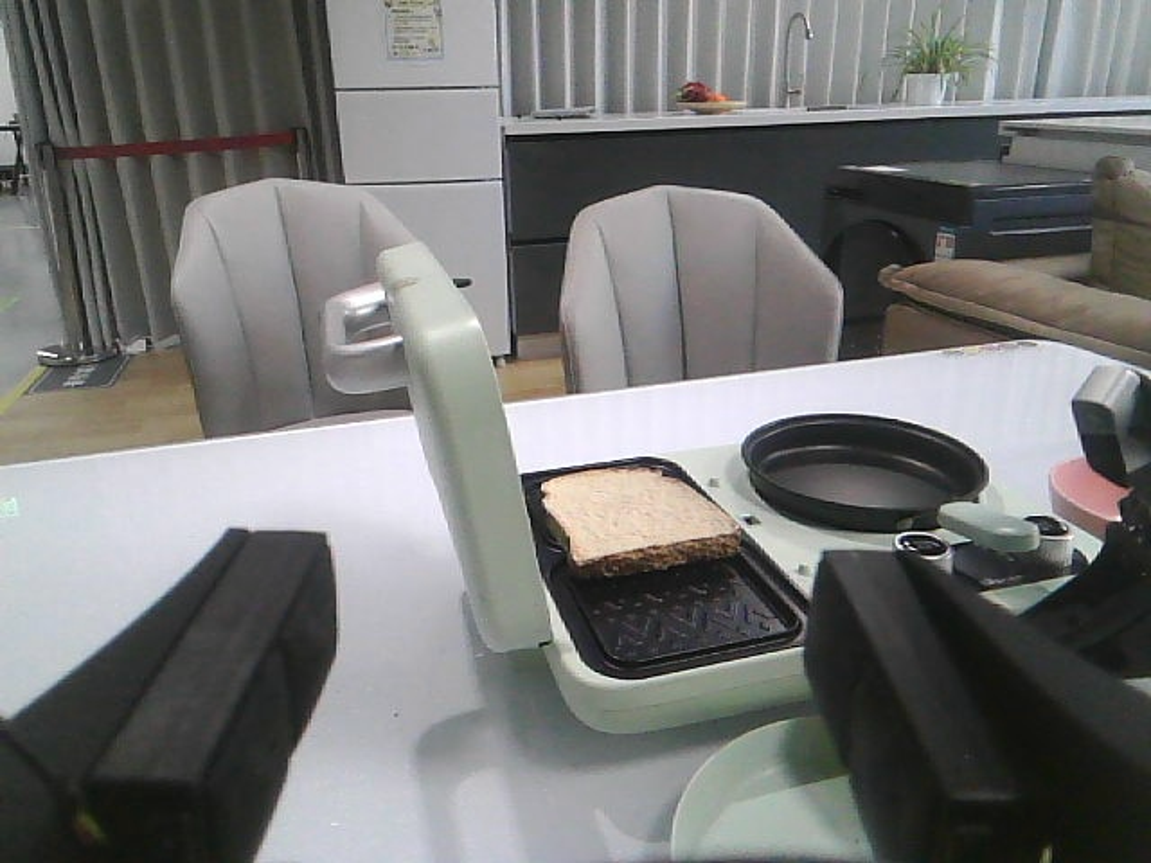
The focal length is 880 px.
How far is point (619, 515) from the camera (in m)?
0.565
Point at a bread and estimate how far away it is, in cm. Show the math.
Location: (621, 520)
Opposite edges: (552, 530), (716, 506)
Size in pixels = sqrt((716 - 552)**2 + (530 - 506)**2) = 166 px
Actual size ~ 10.6 cm
Depth = focal length * actual size / size in pixels = 880 * 10.6 / 166 = 56.2 cm
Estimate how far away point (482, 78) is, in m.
3.149
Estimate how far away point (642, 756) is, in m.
0.464
